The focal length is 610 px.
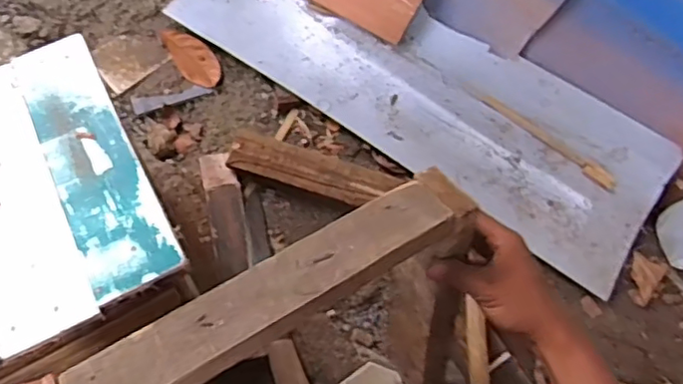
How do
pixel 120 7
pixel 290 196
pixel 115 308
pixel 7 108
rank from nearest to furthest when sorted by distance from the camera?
pixel 115 308
pixel 7 108
pixel 290 196
pixel 120 7

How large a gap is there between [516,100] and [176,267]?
75.8cm

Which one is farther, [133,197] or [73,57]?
[73,57]

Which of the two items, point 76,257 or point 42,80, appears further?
point 42,80

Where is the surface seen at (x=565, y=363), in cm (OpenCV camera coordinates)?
(17.9, 13.5, 52.2)

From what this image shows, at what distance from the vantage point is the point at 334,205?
0.988 metres

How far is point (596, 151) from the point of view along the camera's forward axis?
3.567 feet

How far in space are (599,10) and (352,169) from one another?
0.521 m

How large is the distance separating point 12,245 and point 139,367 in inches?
7.88

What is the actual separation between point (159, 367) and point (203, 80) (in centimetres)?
72.5

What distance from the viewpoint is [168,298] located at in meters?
0.571

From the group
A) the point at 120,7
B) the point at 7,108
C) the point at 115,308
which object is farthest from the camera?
the point at 120,7

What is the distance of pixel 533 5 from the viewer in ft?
3.451

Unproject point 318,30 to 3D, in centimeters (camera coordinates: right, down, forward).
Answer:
(-4.3, -29.8, 110.3)

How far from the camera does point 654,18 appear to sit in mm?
1057

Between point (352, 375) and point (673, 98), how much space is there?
72.2 cm

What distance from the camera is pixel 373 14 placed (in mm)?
1106

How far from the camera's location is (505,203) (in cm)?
103.6

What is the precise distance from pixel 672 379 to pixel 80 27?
45.85 inches

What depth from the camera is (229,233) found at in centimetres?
91.1

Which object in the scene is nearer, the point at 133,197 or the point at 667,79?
the point at 133,197

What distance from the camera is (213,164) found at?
963 millimetres

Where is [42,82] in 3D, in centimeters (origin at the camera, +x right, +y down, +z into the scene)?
(-30.8, -11.3, 60.6)
